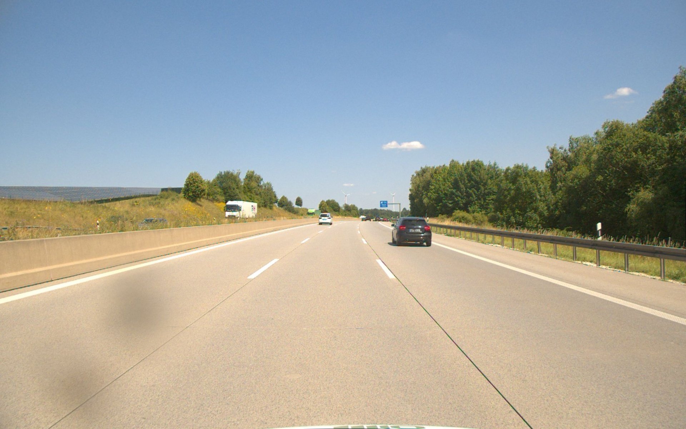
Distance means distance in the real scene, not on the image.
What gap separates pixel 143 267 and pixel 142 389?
11.7 meters

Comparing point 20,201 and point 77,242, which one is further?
point 20,201

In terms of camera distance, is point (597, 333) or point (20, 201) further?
point (20, 201)

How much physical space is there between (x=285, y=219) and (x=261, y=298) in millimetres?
52211

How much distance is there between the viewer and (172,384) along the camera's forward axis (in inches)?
200

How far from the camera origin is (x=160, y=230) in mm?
20974

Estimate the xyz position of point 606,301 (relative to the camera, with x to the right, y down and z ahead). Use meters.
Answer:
(4.77, 1.59, 10.68)

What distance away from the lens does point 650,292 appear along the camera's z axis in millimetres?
11893

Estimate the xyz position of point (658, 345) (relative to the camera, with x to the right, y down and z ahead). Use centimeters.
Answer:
(377, 155, 701)

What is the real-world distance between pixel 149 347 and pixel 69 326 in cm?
191

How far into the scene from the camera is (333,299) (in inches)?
407

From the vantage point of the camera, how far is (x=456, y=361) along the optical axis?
6119mm

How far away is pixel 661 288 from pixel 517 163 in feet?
135

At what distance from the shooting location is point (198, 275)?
14223 millimetres

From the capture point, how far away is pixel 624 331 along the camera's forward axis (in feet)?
25.8

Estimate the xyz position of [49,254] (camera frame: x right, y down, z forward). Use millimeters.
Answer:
(-6700, 929, 12904)

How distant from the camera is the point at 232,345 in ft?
22.1

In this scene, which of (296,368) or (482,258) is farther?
(482,258)

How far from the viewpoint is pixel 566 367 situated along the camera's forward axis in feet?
19.5

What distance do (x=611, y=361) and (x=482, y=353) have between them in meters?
1.35

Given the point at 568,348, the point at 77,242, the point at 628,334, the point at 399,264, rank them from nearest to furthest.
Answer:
the point at 568,348 < the point at 628,334 < the point at 77,242 < the point at 399,264

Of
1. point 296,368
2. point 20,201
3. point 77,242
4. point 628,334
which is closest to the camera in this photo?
point 296,368

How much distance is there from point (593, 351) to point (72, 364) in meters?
5.63
